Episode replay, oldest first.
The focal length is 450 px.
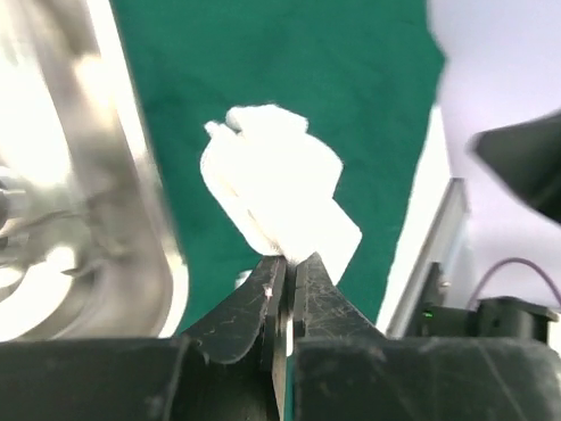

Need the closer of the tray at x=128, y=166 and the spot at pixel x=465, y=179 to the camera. the tray at x=128, y=166
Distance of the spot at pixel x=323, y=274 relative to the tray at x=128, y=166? approx. 10 centimetres
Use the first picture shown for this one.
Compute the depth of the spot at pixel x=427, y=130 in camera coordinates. approx. 57 centimetres
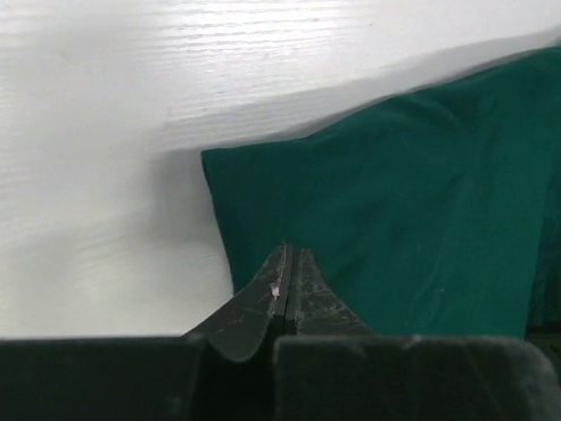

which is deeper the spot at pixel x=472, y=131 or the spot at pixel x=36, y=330 the spot at pixel x=472, y=131
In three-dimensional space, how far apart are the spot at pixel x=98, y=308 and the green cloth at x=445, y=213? approx. 19 centimetres
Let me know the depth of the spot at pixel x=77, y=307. approx. 22 centimetres
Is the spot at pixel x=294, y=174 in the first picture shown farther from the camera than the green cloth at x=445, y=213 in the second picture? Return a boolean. false
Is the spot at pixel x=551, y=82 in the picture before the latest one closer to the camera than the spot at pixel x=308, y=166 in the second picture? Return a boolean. false
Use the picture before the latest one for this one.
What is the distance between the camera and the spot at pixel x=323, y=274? approx. 11 centimetres
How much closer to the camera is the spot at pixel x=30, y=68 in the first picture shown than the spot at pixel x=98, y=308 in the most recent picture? 5 centimetres
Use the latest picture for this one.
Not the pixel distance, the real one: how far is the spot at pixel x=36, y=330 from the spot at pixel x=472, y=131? approx. 25 centimetres
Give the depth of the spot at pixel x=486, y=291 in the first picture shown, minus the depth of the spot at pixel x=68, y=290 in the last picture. 66 centimetres
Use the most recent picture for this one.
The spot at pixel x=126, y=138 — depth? approx. 21 centimetres
